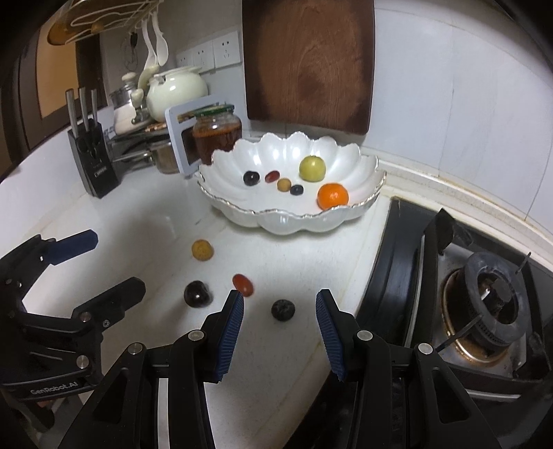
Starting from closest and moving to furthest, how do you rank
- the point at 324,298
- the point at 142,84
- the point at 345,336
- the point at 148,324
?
1. the point at 345,336
2. the point at 324,298
3. the point at 148,324
4. the point at 142,84

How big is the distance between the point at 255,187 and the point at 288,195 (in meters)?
0.064

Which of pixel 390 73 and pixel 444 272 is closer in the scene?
pixel 444 272

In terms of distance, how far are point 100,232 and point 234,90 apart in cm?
44.6

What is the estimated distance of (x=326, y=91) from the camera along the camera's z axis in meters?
0.310

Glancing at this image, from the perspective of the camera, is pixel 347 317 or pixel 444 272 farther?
pixel 444 272

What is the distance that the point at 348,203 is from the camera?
0.991ft

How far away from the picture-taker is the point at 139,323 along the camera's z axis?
0.616 feet

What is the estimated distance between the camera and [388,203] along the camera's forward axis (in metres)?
0.329

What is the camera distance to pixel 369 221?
296 mm

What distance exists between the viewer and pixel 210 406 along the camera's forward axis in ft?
0.429

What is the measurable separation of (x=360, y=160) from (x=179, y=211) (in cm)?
33.1

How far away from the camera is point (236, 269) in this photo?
0.804 ft

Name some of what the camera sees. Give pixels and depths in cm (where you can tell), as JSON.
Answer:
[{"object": "blueberry", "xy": [282, 310], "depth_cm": 18.8}, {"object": "red grape tomato", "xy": [243, 284], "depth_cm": 21.3}, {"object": "gas stove", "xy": [484, 304]}]

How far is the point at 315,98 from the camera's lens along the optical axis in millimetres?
328

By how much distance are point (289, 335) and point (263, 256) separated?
0.105m

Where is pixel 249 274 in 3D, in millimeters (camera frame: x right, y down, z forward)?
(-34, 42, 238)

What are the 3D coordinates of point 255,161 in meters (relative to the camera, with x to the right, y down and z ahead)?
(-0.047, -0.149, 0.399)
